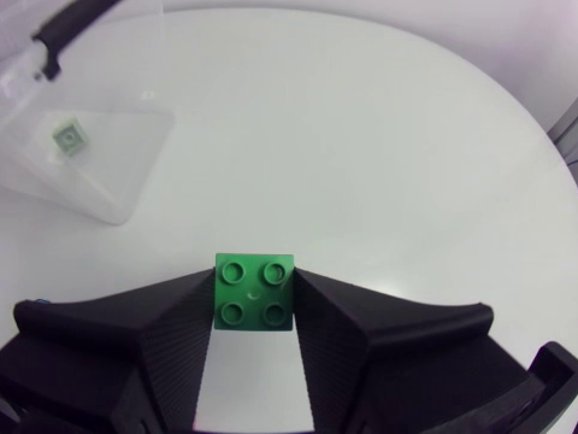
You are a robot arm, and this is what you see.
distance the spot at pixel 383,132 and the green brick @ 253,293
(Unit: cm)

Somewhere around 25.2 centimetres.

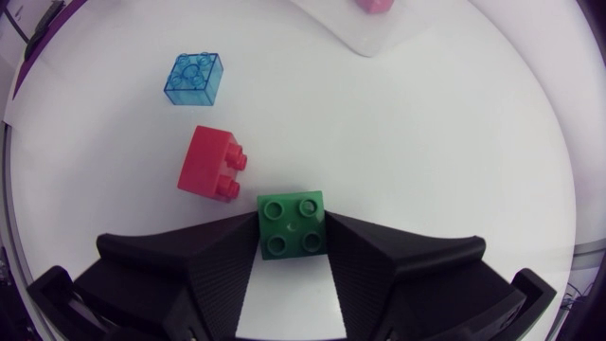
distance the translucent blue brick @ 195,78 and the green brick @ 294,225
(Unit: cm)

Somewhere around 10.8 centimetres.

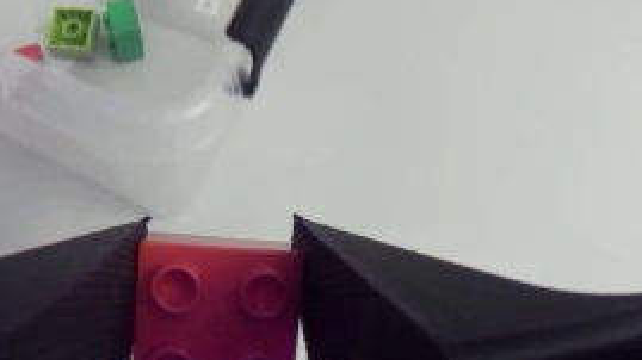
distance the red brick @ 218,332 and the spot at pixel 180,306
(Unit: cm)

Somewhere around 0.8 centimetres.

